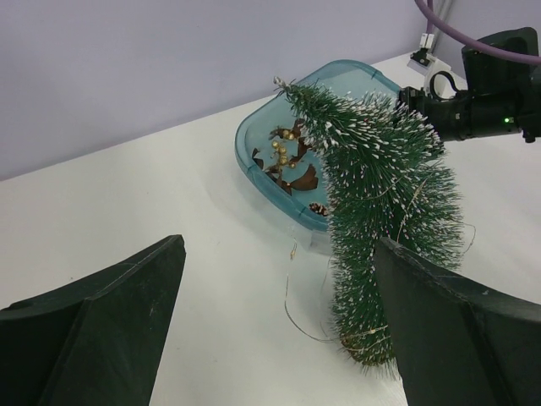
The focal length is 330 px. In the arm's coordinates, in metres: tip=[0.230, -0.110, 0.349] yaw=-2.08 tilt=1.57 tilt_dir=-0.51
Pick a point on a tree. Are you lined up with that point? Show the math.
Tree: at (390, 183)
Going straight down, the gripper lands at: (279, 394)
Gap right in the picture ≈ 0.065 m
Gap up in the picture ≈ 0.051 m
Picture right, in the arm's axes = (cos(yaw), sin(yaw)) = (cos(-2.08), sin(-2.08)) = (-0.487, -0.873)
Picture up, in the arm's axes = (-sin(yaw), cos(yaw)) = (0.873, -0.487)
Move = gap right · picture right + gap up · picture up = 0.065 · (-0.487, -0.873) + 0.051 · (0.873, -0.487) = (0.013, -0.082) m
Goal = tip + move = (0.230, -0.110) + (0.013, -0.082) = (0.243, -0.192) m
Distance to move = √(0.013² + (-0.082)²) = 0.083 m
Lined up (within 0.02 m)? 0.083 ≥ 0.02, so no
